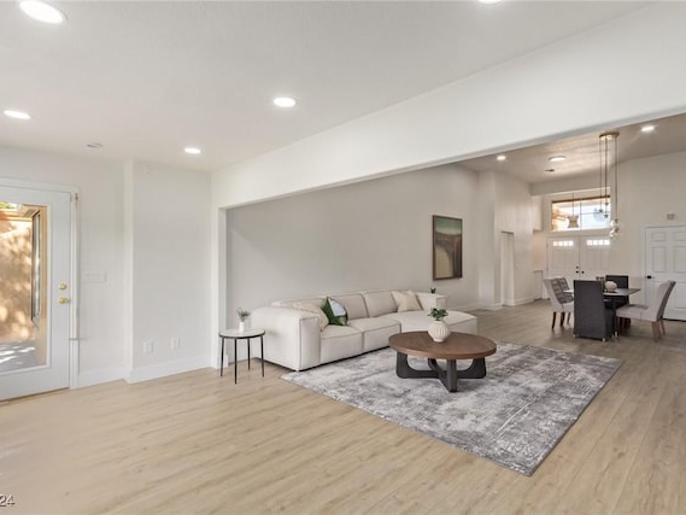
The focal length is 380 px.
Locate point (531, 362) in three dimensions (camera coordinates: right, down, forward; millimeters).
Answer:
(2341, 1310, 4776)

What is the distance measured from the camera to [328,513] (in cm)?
206

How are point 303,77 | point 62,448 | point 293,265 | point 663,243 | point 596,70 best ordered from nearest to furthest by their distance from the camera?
point 596,70 < point 303,77 < point 62,448 < point 293,265 < point 663,243

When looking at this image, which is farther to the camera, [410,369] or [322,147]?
[410,369]

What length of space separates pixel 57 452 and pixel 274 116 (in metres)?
2.94

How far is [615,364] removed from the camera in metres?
4.67

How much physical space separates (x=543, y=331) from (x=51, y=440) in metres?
7.03

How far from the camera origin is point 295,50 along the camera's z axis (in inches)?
78.5

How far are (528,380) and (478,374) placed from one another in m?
0.57

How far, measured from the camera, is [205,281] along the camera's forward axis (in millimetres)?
4759

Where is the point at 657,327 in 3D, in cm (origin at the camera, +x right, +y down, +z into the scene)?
(495, 110, 609)

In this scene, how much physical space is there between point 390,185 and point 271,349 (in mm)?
3888

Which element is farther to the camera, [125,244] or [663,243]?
[663,243]

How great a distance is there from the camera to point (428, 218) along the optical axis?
8.04 m

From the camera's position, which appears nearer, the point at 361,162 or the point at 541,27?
the point at 541,27

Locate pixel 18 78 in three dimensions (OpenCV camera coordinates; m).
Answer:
(-1.97, -1.08, 2.22)

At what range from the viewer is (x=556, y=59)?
1981mm

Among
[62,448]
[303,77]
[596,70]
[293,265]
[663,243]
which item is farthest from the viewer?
[663,243]

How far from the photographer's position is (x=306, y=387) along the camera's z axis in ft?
12.9

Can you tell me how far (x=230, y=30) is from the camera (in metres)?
1.81

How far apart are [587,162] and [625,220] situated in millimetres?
1553

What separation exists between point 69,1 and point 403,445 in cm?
318

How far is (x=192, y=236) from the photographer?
4653mm
